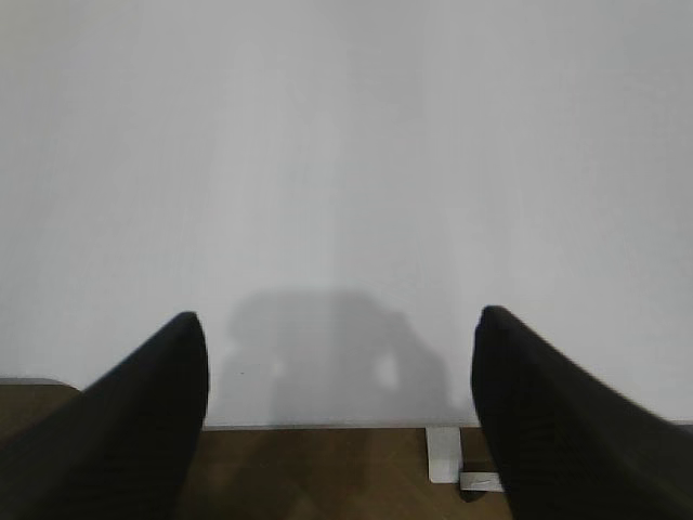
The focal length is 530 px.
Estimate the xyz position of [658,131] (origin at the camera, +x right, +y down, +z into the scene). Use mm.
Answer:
(185, -65, 320)

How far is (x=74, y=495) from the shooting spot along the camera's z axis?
2.58 inches

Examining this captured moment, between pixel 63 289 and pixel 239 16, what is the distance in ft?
0.689

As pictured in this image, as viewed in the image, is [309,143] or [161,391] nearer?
[161,391]

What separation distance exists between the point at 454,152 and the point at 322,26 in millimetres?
129

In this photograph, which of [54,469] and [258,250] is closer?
[54,469]

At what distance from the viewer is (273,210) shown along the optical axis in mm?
303

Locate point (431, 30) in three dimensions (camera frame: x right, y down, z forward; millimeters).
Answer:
(55, -139, 355)

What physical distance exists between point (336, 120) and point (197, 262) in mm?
120

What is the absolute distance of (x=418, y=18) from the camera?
0.360 metres

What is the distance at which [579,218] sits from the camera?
297 mm

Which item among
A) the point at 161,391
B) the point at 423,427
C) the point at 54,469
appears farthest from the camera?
the point at 423,427

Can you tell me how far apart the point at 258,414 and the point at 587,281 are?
18.3 centimetres

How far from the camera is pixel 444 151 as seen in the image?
317mm

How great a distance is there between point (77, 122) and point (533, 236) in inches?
11.01

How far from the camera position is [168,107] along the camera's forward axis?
1.092ft

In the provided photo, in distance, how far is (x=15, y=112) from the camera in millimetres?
334

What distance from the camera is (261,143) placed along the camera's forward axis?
321mm

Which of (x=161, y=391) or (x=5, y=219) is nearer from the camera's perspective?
(x=161, y=391)

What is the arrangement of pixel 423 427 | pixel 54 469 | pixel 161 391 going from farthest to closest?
pixel 423 427 > pixel 161 391 > pixel 54 469

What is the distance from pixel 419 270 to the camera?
287 mm

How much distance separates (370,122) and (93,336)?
0.196 metres

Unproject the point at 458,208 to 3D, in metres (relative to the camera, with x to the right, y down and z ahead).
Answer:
(0.062, -0.018, 0.301)
